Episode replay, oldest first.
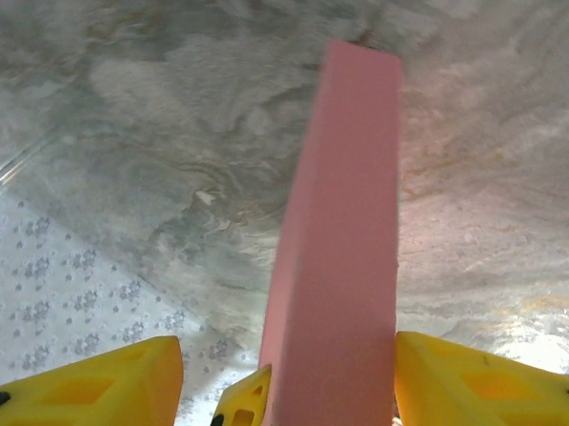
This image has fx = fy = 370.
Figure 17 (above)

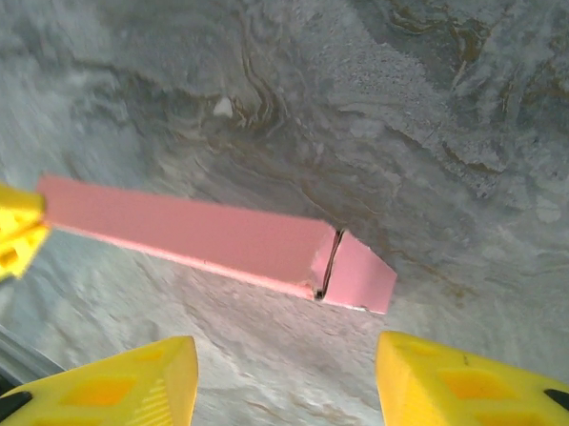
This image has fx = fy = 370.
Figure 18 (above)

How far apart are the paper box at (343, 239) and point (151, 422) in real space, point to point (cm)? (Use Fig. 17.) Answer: 6.1 cm
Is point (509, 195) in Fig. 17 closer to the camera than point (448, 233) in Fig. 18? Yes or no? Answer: yes
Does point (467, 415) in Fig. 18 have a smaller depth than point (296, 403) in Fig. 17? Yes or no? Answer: yes
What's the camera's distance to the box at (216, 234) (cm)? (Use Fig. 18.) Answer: 15.6 cm
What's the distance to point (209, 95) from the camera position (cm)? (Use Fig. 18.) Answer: 34.3 cm
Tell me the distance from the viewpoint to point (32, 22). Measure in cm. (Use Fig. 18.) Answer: 50.2 cm
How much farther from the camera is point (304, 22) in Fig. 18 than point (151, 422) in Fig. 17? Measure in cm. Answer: 23.3 cm
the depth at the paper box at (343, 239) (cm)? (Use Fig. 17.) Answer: 10.0 cm
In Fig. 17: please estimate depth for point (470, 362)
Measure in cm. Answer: 7.3 cm
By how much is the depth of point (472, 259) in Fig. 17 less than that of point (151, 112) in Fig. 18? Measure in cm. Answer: 14.8 cm
